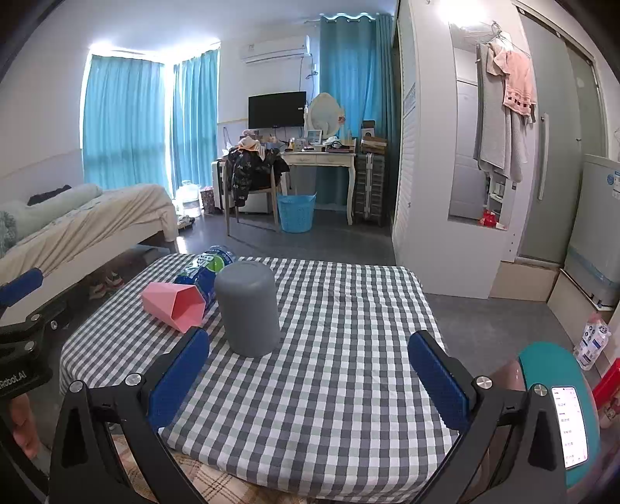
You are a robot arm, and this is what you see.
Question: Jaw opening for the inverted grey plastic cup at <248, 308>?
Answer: Around 2.6 in.

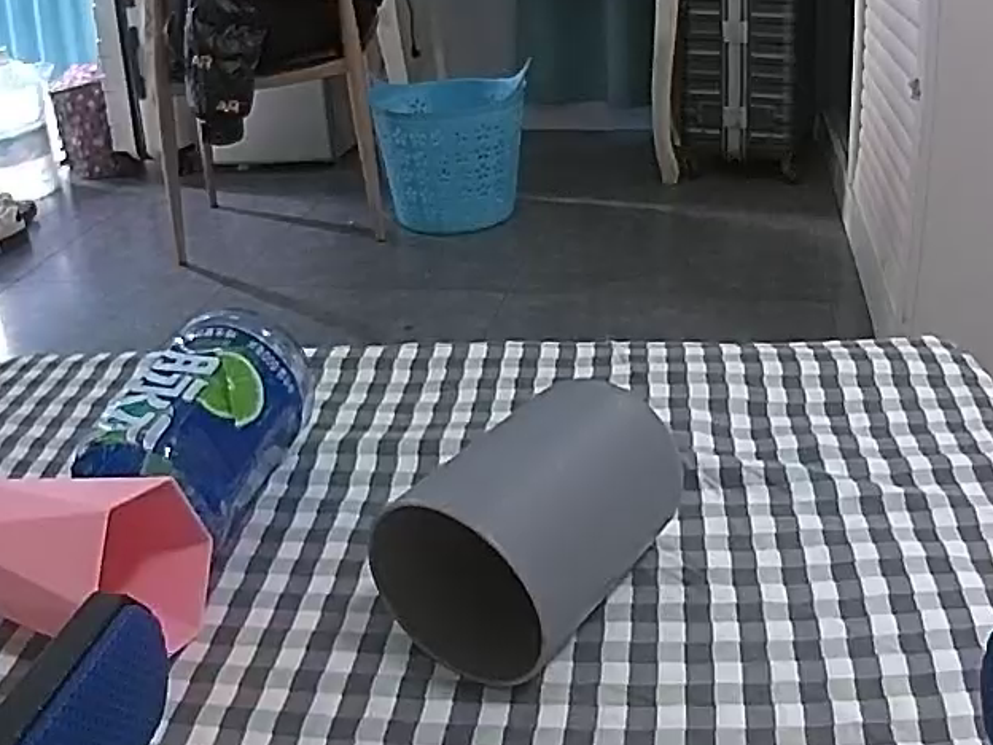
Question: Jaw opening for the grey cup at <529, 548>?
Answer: Around 2.7 in.

